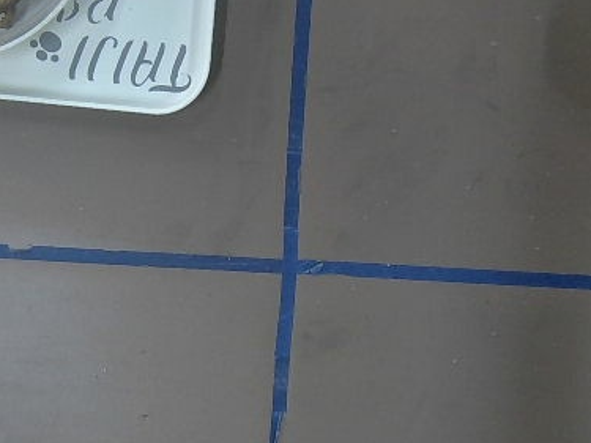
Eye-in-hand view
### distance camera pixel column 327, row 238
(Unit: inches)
19.8 inches

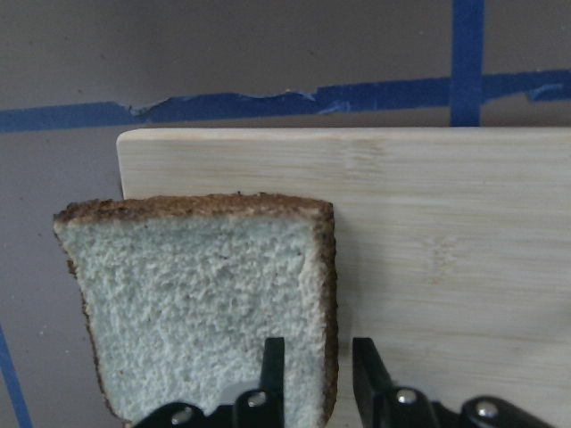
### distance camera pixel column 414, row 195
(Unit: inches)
5.7 inches

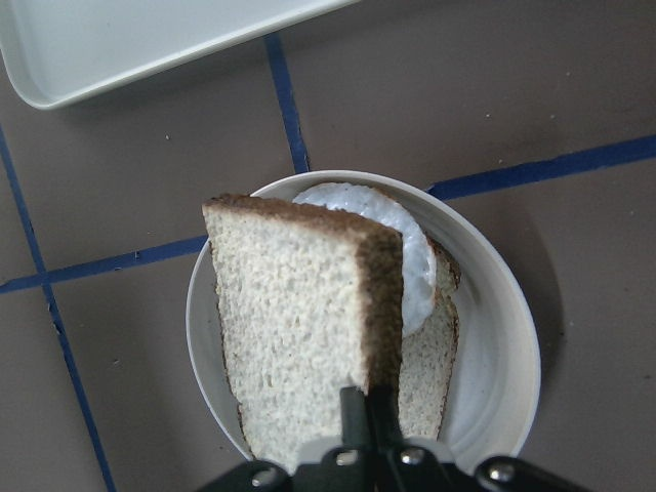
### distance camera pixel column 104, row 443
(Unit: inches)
15.2 inches

